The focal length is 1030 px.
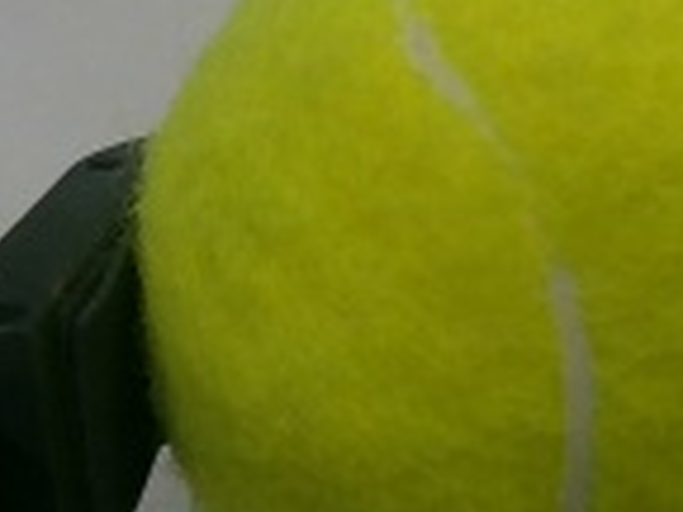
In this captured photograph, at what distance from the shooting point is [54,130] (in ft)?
0.531

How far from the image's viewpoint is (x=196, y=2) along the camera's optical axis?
6.91 inches

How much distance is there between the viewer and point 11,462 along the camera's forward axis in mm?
72

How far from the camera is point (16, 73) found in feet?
0.554

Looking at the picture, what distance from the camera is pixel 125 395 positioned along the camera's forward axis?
8.1 centimetres

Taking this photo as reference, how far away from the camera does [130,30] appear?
0.173 m

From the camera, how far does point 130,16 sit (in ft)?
0.572

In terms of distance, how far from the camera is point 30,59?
171 millimetres

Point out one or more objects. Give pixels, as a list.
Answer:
- yellow tennis ball (562,296)

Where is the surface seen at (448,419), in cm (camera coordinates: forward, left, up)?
(5.7, -0.6, -0.9)
